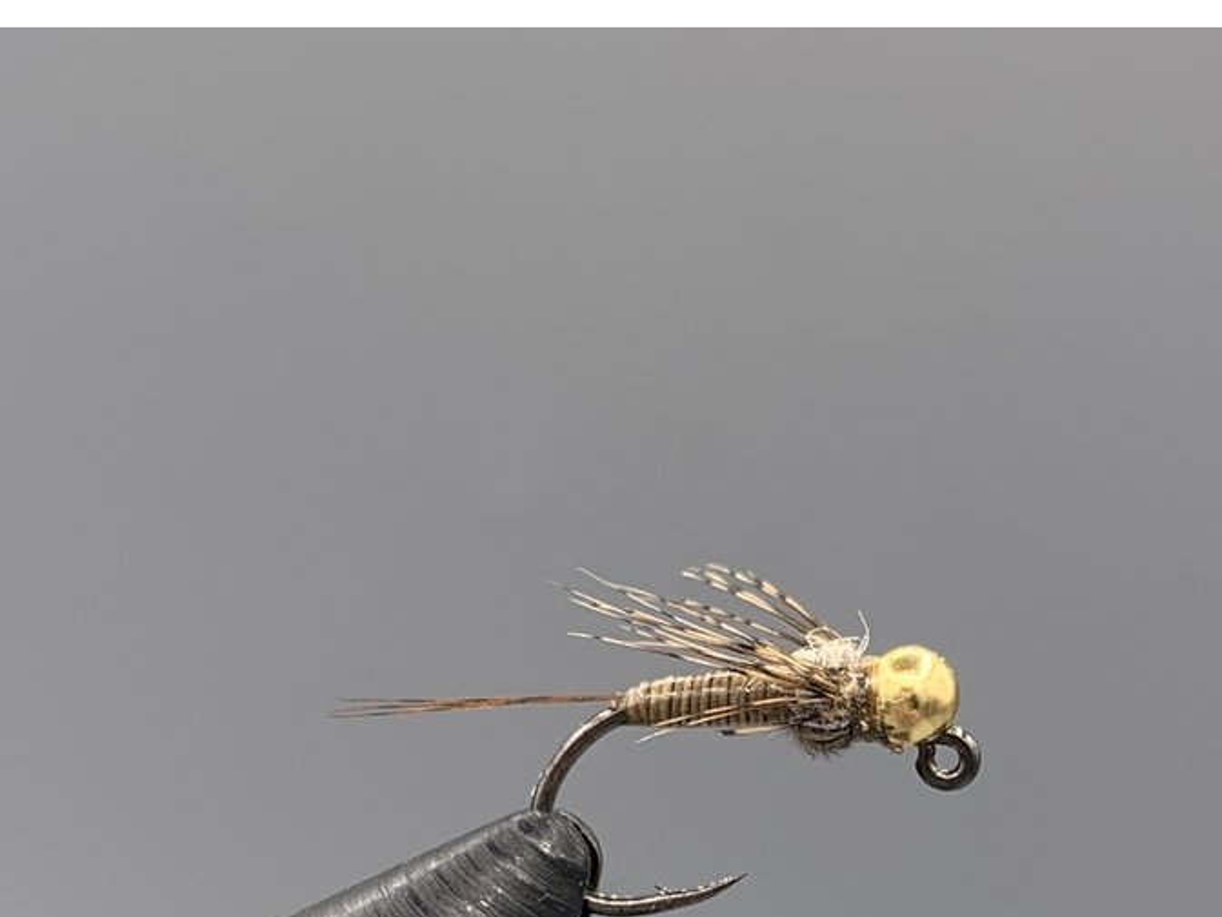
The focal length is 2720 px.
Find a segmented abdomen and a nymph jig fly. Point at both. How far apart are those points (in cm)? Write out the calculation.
Segmented abdomen: pixel (708, 701), depth ≈ 8.8 cm
Nymph jig fly: pixel (744, 692), depth ≈ 8.8 cm
Gap across the image ≈ 0.1 cm
Depth gap = 8.8 - 8.8 = 0.0 cm
Total distance = √(gap across the image² + depth gap²) = √(0.1² + 0.0²) = 0.1 cm
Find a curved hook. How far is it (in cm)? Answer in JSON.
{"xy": [548, 806], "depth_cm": 8.5}
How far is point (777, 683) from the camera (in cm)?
8.8
